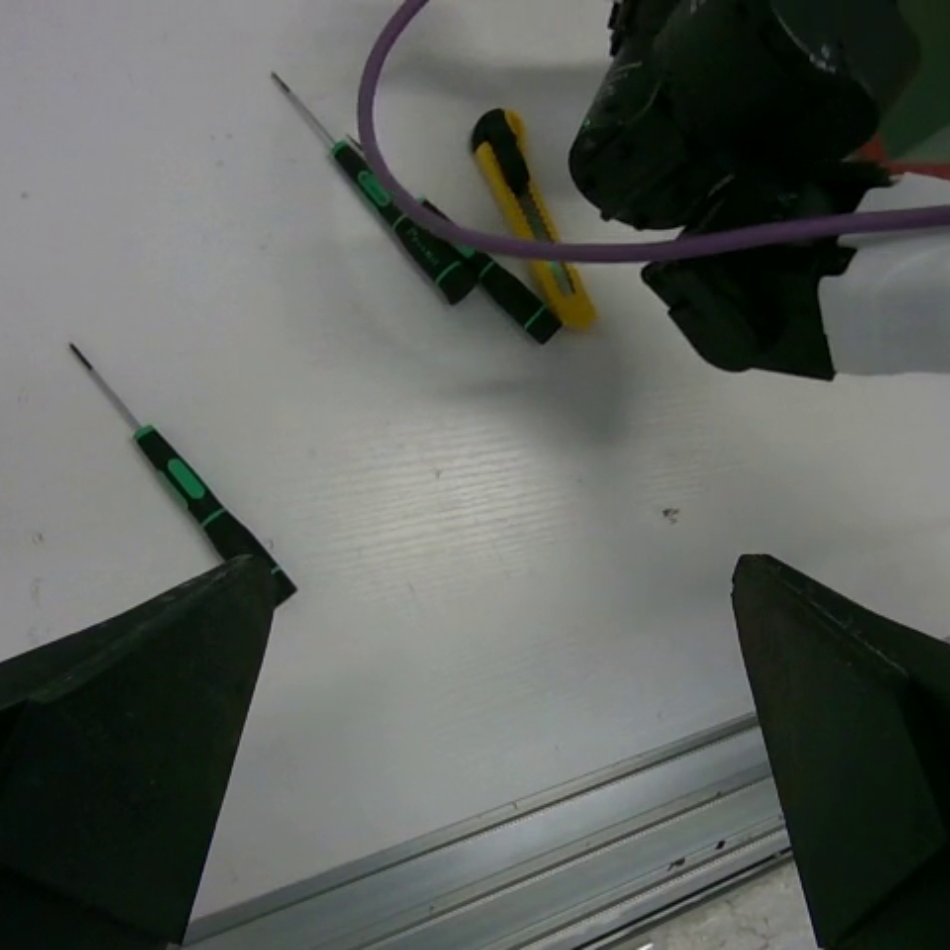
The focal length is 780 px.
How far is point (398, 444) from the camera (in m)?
0.374
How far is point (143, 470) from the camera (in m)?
0.333
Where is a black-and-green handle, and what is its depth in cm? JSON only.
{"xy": [442, 266], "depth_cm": 38.2}
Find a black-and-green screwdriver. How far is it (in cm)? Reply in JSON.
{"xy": [228, 533], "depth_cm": 33.0}
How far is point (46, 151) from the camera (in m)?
0.340
